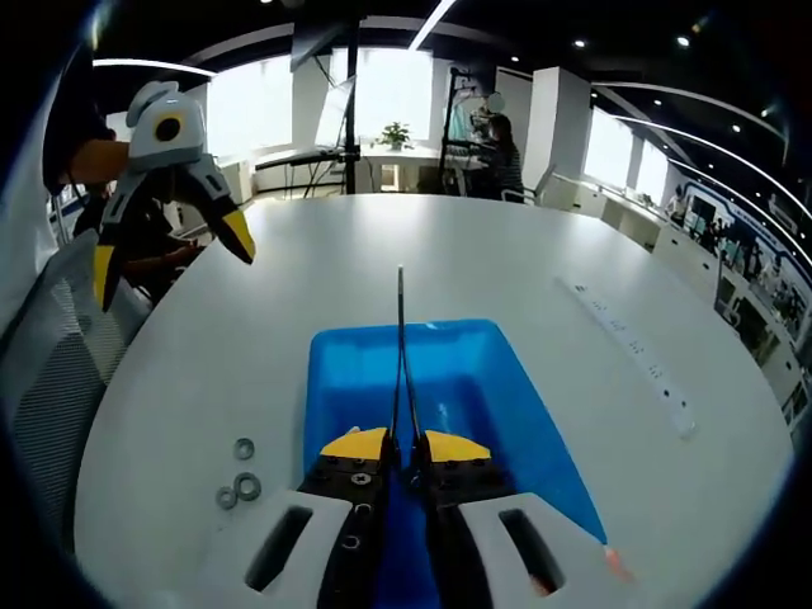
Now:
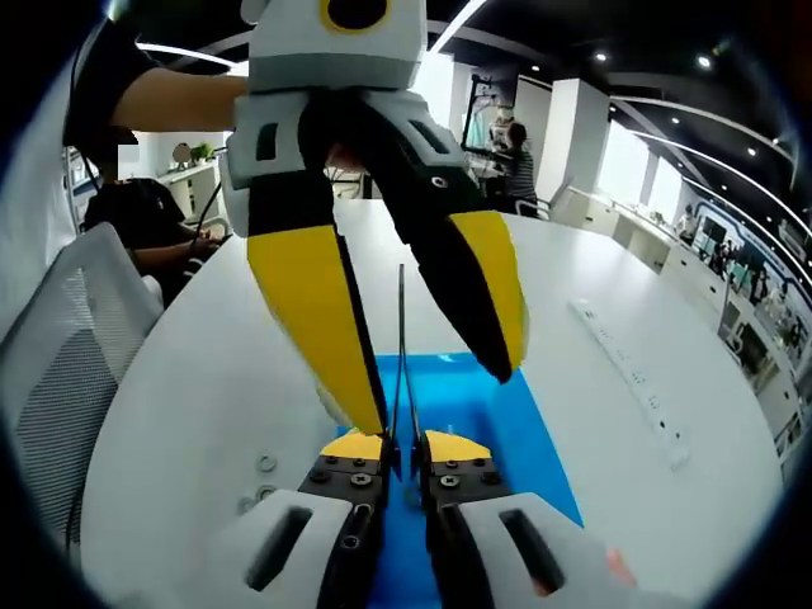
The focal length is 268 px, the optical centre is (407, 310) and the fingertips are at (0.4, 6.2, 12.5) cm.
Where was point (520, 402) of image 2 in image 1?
[510, 374]
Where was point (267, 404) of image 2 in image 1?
[249, 391]
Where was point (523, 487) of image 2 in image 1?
[522, 479]
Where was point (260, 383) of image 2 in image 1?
[244, 372]
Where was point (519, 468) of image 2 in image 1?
[516, 446]
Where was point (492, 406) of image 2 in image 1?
[482, 380]
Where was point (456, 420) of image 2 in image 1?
[446, 397]
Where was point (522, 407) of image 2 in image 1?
[512, 379]
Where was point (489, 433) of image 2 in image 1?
[481, 410]
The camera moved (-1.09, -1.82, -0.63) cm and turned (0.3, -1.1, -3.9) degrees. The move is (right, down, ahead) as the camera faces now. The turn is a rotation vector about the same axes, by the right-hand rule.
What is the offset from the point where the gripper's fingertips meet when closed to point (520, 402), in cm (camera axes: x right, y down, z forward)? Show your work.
Same point in image 1: (510, 374)
Lens distortion: too large to triangulate
Depth ≈ 16.2 cm
Right of the camera ≈ 7.6 cm
Down from the camera ≈ 6.2 cm
From the fingertips = (right, down, depth) − fingertips = (7.6, 6.2, 16.2) − (0.4, 6.2, 12.5) = (7.2, 0.0, 3.7) cm
Between the fingers? no
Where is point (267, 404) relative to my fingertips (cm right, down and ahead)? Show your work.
Same point in image 1: (249, 391)
Lens distortion: too large to triangulate
Depth ≈ 18.3 cm
Right of the camera ≈ -11.2 cm
Down from the camera ≈ 7.4 cm
From the fingertips = (right, down, depth) − fingertips = (-11.2, 7.4, 18.3) − (0.4, 6.2, 12.5) = (-11.6, 1.2, 5.8) cm
Between the fingers? no
